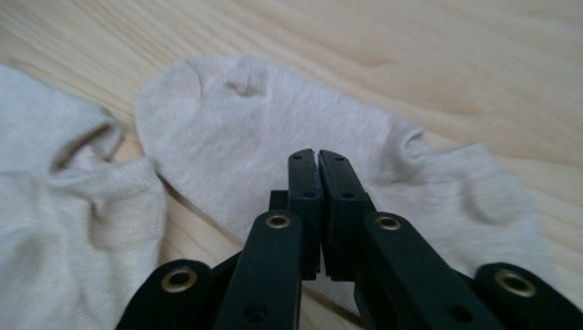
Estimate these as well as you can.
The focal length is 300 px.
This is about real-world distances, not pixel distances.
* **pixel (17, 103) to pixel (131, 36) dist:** 2.5 inches.
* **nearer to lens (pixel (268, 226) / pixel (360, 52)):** Pixel (268, 226).
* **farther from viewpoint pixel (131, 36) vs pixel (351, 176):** Pixel (131, 36).
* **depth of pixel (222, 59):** 6.0 inches.
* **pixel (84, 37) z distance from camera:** 6.4 inches.
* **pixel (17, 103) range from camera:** 5.4 inches.
